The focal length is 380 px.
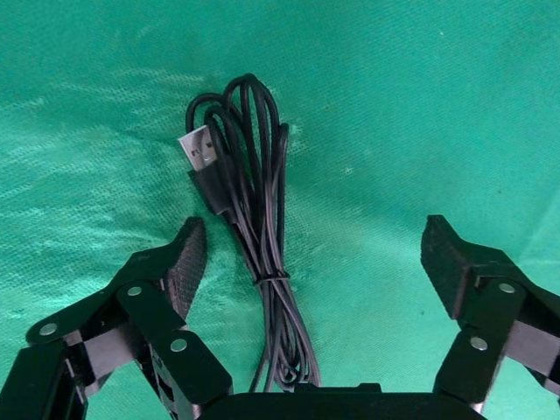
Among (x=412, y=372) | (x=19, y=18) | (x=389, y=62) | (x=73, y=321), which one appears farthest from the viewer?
(x=412, y=372)

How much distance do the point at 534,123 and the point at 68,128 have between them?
19.7cm

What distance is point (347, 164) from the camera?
162 millimetres

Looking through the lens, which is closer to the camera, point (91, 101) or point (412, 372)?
point (91, 101)

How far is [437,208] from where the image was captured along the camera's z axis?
0.585 feet

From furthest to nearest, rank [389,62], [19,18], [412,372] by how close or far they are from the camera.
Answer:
[412,372] → [389,62] → [19,18]

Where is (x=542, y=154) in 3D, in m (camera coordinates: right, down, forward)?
(0.130, -0.027, 0.183)

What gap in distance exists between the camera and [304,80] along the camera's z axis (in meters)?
0.147

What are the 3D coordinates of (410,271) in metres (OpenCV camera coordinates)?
(0.065, 0.030, 0.186)

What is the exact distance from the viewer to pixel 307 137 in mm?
154

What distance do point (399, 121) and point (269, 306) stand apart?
0.315ft

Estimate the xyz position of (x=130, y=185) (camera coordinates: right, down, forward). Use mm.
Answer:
(-54, -9, 141)

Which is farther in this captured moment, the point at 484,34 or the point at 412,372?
the point at 412,372

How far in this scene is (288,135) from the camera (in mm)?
144

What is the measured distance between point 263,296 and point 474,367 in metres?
0.096

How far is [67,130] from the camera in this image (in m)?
0.132

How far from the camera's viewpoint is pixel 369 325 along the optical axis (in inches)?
7.50

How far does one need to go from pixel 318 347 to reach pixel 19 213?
13.9cm

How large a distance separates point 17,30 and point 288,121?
0.092 metres

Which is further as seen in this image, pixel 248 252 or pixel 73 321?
pixel 248 252

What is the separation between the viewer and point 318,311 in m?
0.181

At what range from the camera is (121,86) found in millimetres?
131

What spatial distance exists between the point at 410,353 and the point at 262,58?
0.541ft
